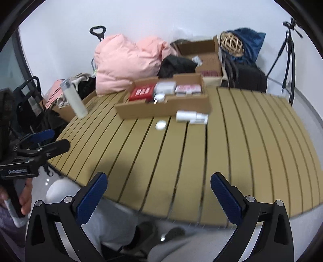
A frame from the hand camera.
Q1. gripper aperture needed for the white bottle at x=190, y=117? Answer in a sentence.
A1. The real width of the white bottle at x=190, y=117 is roughly 3.6 cm.

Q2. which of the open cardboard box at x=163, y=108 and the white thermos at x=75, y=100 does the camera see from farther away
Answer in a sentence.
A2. Out of the open cardboard box at x=163, y=108 and the white thermos at x=75, y=100, the one further from the camera is the white thermos.

